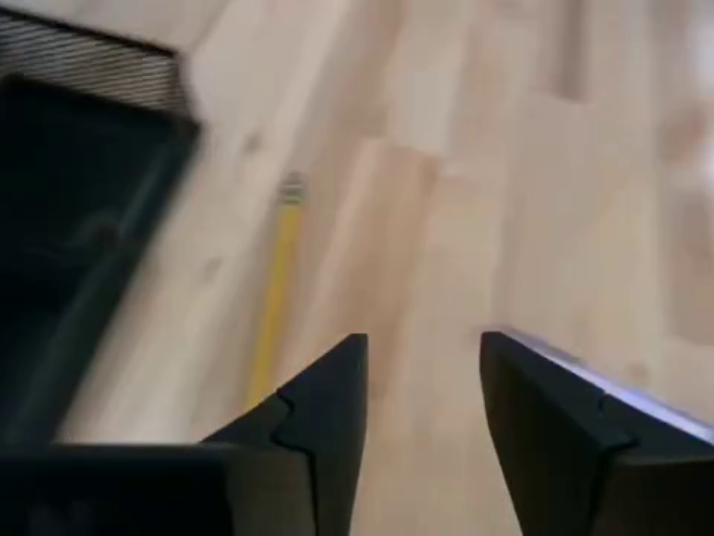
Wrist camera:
From where the picture was taken, the spot at pixel column 189, row 438 is about 0.197 meters away.
The estimated depth of the yellow pencil at column 274, row 291 from the camera is 0.230 meters.
The actual distance between the black organizer at column 26, row 240 and the yellow pencil at column 274, row 291 is close to 0.110 meters.
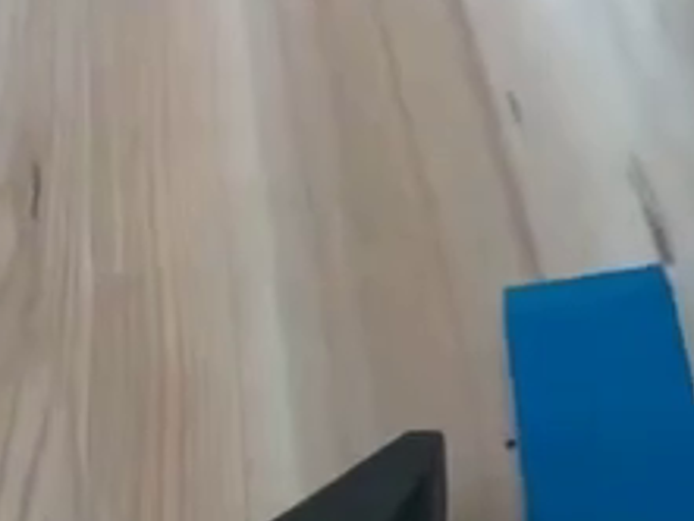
From where the picture was taken, the wooden table at column 139, row 199 is about 0.150 meters away.
The estimated depth of the little blue eraser at column 617, row 478 from the camera is 0.104 meters.
The actual distance between the spot at pixel column 26, row 422 and the wooden table at column 139, row 199 is close to 0.034 meters.
